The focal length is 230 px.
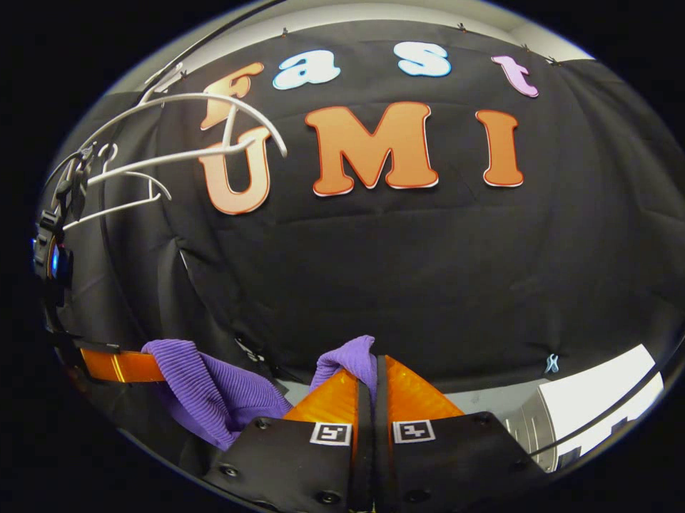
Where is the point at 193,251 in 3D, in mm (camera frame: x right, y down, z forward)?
(-644, -30, 834)

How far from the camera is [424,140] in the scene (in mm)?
581

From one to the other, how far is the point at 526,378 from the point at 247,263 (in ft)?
5.316

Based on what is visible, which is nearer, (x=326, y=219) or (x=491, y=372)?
(x=326, y=219)

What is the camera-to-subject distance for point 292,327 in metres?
0.951

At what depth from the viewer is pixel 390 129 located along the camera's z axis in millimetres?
587

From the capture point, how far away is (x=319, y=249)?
773 millimetres

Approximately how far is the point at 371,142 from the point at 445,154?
0.233 meters

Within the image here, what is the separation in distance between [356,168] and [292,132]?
0.865 feet

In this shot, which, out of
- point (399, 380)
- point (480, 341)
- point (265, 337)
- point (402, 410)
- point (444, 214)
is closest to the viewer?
point (402, 410)

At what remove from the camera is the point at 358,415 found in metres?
0.073

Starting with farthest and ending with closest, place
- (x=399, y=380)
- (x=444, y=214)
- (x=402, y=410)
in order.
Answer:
(x=444, y=214) > (x=399, y=380) > (x=402, y=410)

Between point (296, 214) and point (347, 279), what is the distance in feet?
1.015

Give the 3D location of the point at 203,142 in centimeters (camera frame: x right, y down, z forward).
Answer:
(-56.4, -50.6, 67.1)

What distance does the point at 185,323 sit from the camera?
2.521 ft

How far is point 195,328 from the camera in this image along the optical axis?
2.676ft

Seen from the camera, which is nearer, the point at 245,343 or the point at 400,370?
the point at 400,370

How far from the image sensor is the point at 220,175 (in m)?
0.726

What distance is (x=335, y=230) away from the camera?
0.736 meters

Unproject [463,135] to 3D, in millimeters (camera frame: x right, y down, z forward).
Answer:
(366, -440, 551)

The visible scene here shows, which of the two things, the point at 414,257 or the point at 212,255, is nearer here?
the point at 414,257

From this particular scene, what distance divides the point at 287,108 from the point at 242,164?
27.3 centimetres

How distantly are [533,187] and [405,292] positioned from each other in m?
0.645
